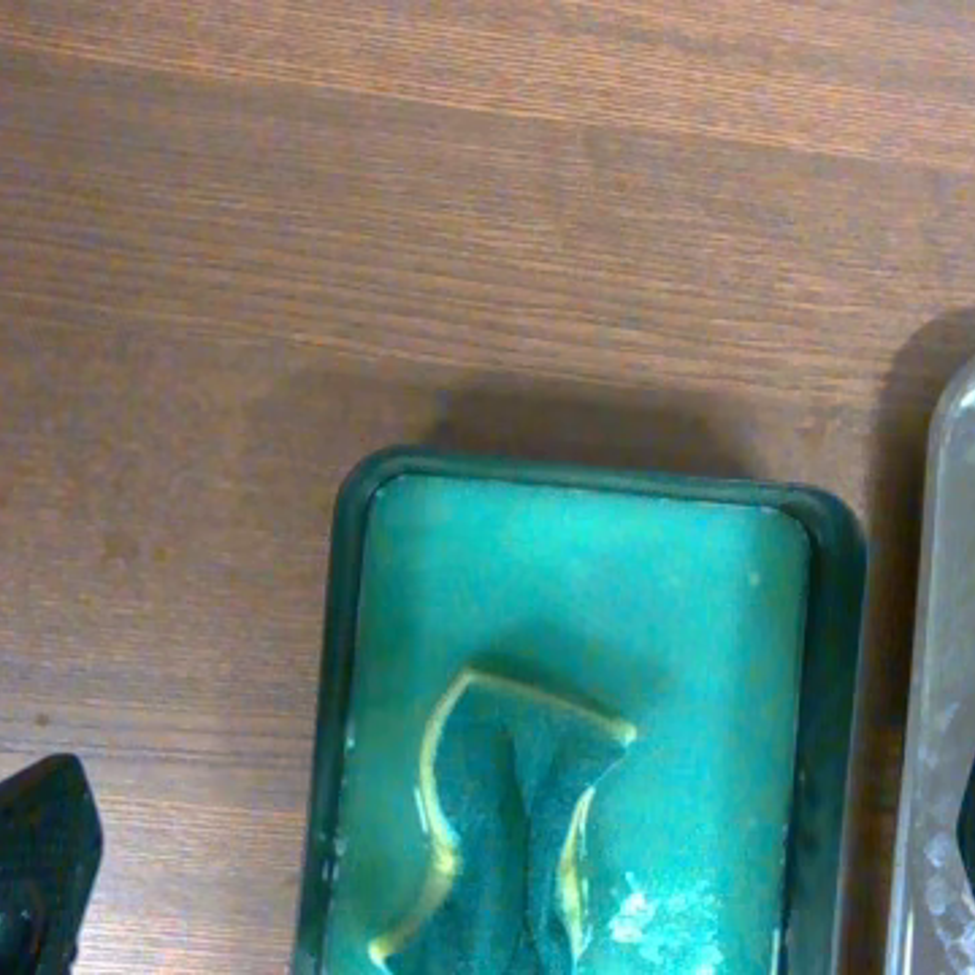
Operator: left or right of the jaws: the small green tray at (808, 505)
Answer in a sentence.
Robot: The side of the gripper that the small green tray is on is the right.
Operator: How far do the fingertips need to slide left or right to match up with the sponge, in inches? Answer in a sentence.
Robot: The lateral move that lines the hand up with the sponge is 0.2 inches left.
Operator: Looking down the gripper's axis, how far ahead of the tips is the sponge, in inches? Answer in a sentence.
Robot: For the fingertips to be even with the sponge, the arm must advance 6.7 inches.
Operator: How far ahead, along the approach direction, is the small green tray from the gripper fingers, in inches? Answer in a sentence.
Robot: The along-axis distance from the fingertips to the small green tray works out to 8.7 inches.
